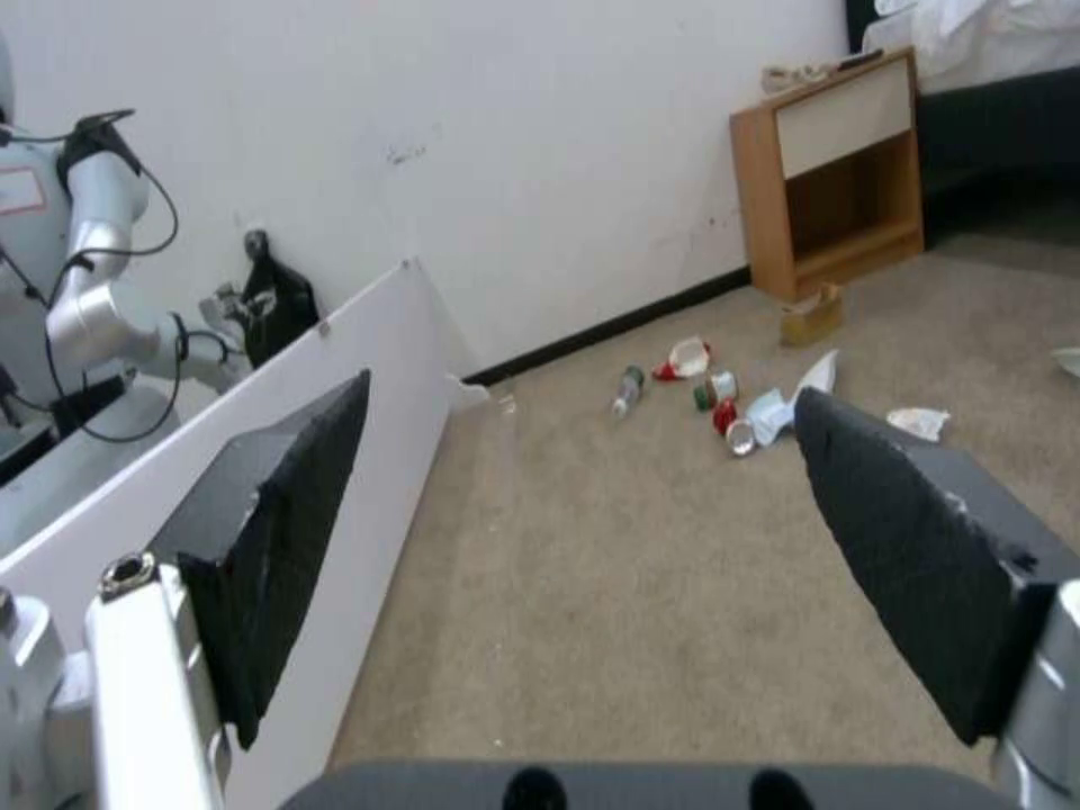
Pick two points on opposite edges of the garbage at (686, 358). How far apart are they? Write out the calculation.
Physical span ≈ 15.4 cm
Edges: (653, 370), (709, 351)
Span in pixels = sqrt((709 - 653)^2 + (370 - 351)^2) = 59 px
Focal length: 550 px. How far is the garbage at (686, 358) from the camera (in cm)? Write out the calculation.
Distance = focal length * physical span / span in pixels = 550 * 15.4 / 59 = 143.6 cm
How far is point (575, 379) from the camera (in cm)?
173.7
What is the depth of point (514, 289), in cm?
191.0
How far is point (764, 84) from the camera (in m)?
1.73
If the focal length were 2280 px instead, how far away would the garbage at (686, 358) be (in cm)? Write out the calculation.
Distance = focal length * physical span / span in pixels = 2280 * 15.4 / 59 = 595.1 cm
